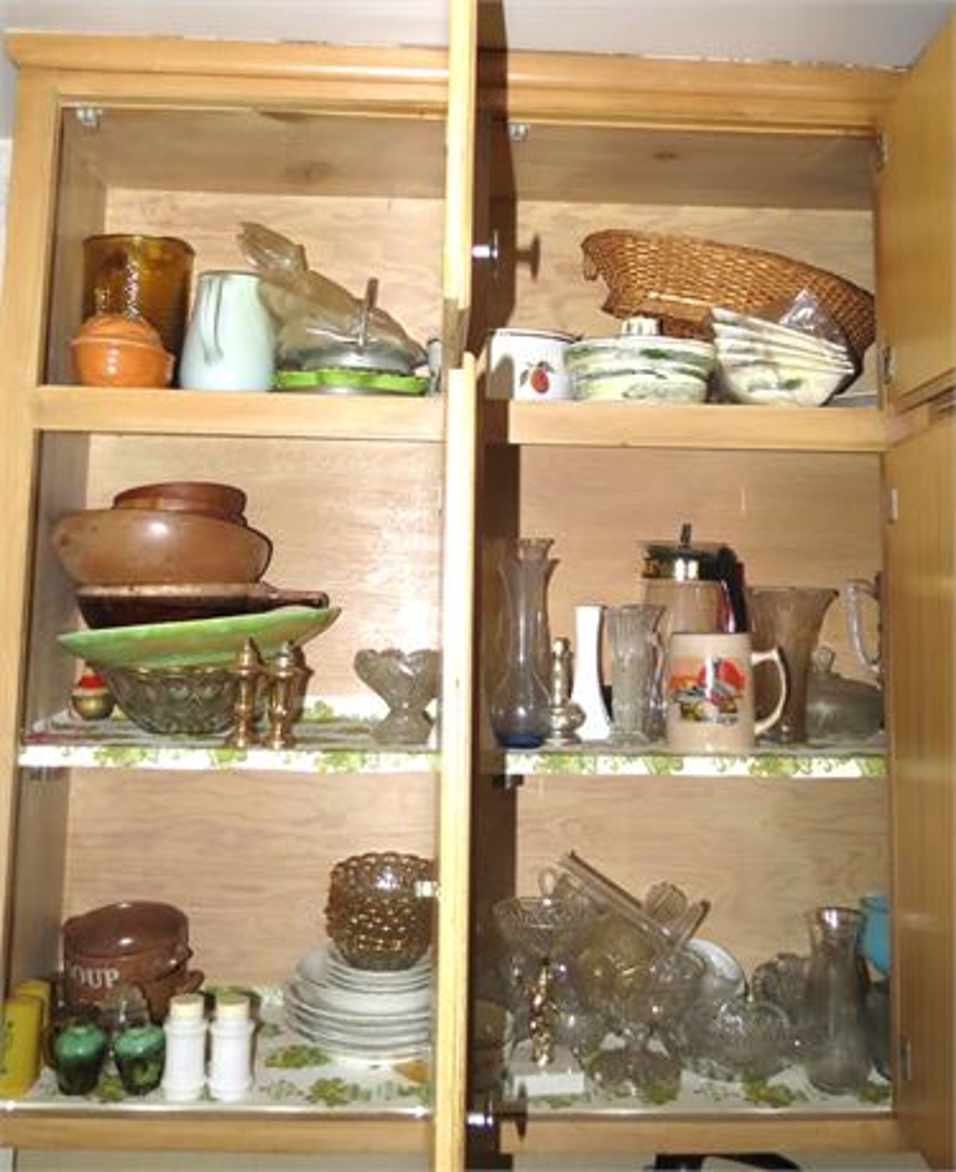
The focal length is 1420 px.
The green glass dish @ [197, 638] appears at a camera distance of 148 cm.
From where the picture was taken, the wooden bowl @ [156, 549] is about 150 cm away.
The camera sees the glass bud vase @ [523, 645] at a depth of 160 cm.
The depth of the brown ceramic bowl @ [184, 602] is 149 cm.
